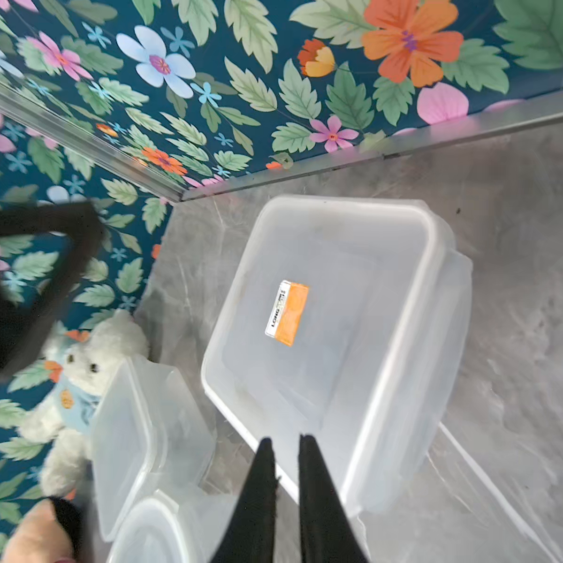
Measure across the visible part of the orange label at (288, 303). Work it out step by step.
Physical size ≈ 4.1 cm
Edges: (278, 340), (295, 283)
Size in the image = √((295 - 278)² + (340 - 283)²) = 59 px
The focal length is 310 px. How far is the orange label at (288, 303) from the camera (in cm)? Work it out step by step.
Depth = focal length · physical size / size in the image = 310 · 4.1 / 59 = 21.5 cm
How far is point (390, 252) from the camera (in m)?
0.183
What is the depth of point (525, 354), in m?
0.189
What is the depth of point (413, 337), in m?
0.162
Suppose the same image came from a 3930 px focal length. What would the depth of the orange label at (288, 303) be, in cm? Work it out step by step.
Depth = focal length · physical size / size in the image = 3930 · 4.1 / 59 = 273.1 cm
